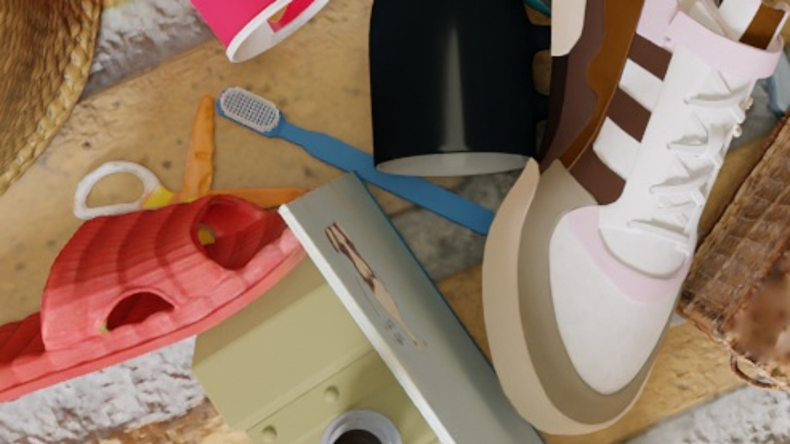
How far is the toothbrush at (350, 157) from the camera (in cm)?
80.0
